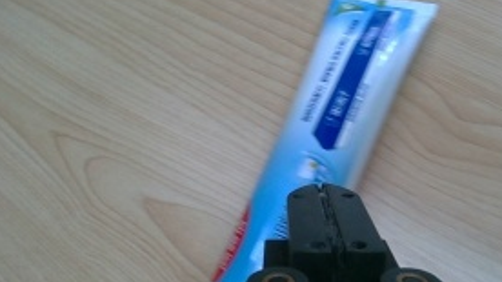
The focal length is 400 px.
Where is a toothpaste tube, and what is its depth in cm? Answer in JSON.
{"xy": [373, 28], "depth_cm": 20.2}
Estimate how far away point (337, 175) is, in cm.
15.7
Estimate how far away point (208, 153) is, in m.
0.202
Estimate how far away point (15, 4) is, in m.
0.267
